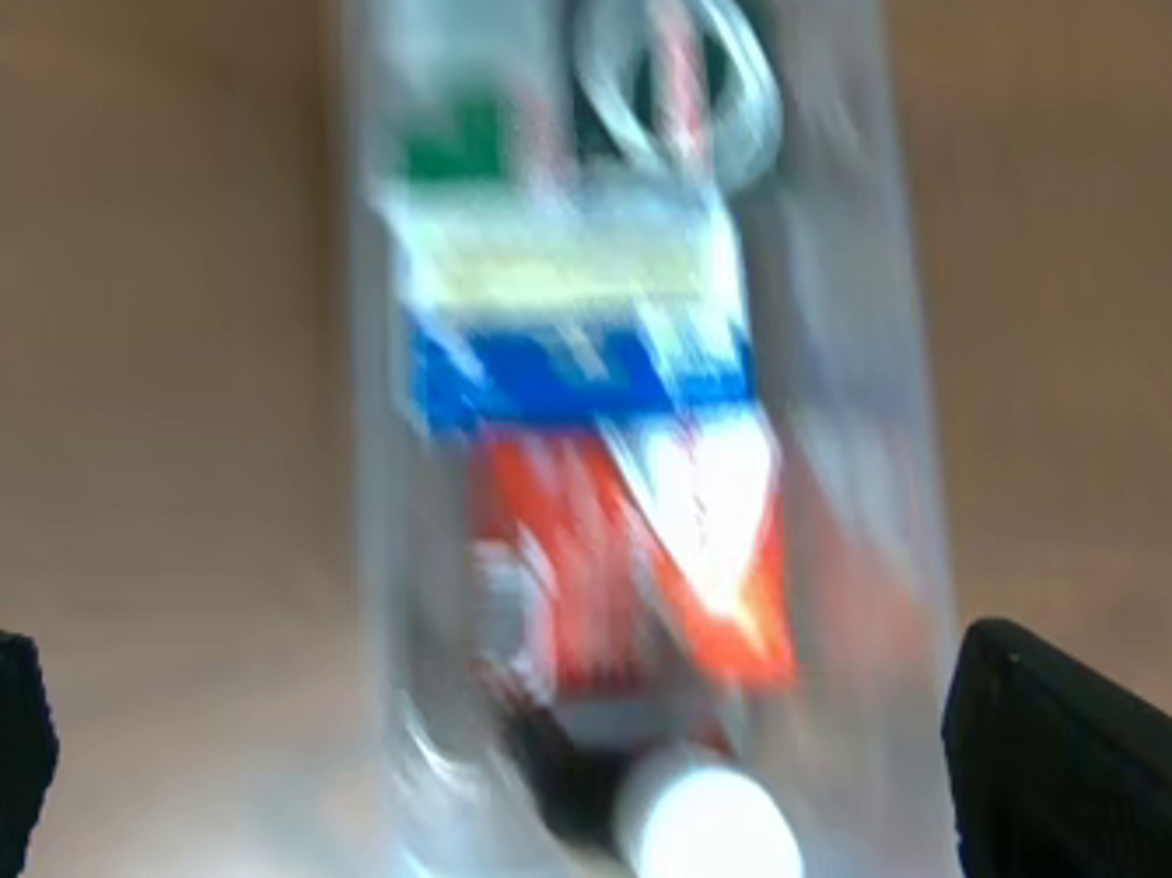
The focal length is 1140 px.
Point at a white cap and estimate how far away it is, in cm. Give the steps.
Pixel: (708, 841)
Endpoints: (617, 829), (788, 829)
Size in the image = 788 - 617 = 171 px
Physical size ≈ 4.1 cm
Distance from the camera = focal length × physical size / size in the image = 1140 × 4.1 / 171 = 27.3 cm
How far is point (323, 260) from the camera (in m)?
0.364
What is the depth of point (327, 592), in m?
0.341
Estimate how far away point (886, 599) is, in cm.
36.0
